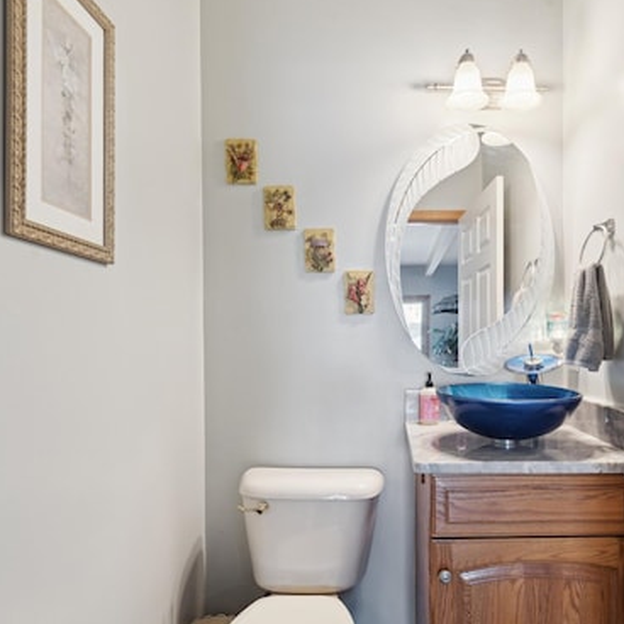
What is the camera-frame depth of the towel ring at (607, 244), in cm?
153.7
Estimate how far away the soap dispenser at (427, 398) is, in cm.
180.3
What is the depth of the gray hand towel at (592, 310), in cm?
145.7
